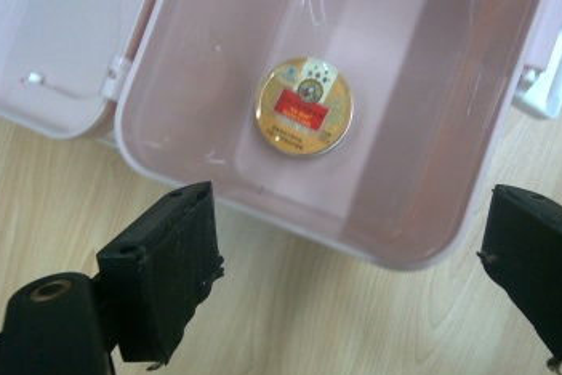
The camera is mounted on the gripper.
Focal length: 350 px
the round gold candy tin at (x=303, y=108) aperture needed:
7.1 cm
